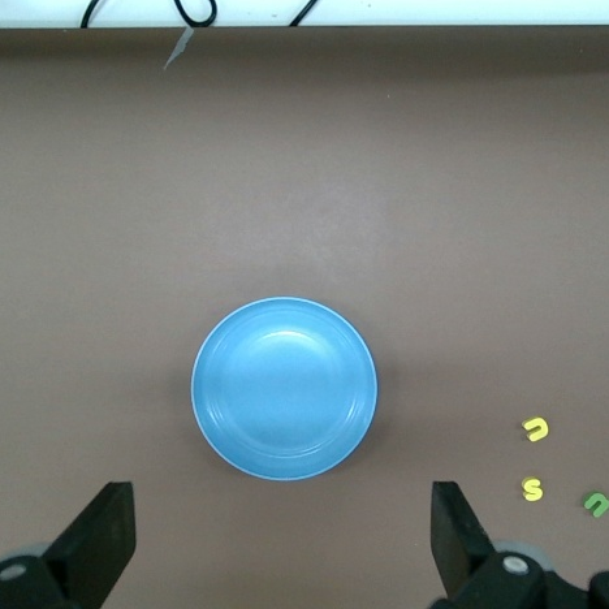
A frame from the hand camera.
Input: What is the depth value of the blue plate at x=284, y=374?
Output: Approx. 55.8 centimetres
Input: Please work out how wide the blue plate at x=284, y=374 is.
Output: Approx. 19.8 centimetres
